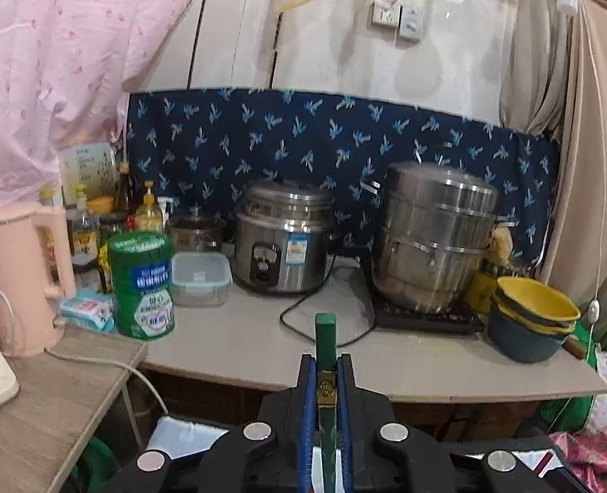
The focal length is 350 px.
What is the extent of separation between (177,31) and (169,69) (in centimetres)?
14.5

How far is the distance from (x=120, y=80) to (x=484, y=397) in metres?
1.23

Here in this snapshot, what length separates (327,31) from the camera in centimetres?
99.9

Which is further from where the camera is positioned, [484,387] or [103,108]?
[103,108]

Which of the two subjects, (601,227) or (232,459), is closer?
(232,459)

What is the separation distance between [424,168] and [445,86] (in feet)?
1.79

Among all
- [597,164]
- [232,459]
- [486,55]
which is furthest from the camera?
[486,55]

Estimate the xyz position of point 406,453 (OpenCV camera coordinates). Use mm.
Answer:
(22, 45, 64)

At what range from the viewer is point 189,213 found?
1.02 meters

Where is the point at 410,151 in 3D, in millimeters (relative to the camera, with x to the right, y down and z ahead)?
(320, -294, 995)

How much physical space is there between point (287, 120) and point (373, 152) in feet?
0.89

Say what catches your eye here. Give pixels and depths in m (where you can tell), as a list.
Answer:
- counter (438, 365): 0.645 m
- steel steamer pot (436, 235): 0.698 m
- rice cooker (283, 257): 0.806 m
- green tin (142, 283): 0.569 m
- green chopstick (325, 342)
- pink kettle (28, 274): 0.432 m

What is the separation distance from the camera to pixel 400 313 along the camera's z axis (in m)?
0.76

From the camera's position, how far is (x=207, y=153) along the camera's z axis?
104.6 centimetres

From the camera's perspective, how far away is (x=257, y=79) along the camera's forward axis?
1056mm

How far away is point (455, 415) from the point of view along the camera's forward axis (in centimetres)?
74.0

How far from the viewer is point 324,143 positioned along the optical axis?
39.53 inches

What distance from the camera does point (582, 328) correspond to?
3.187ft
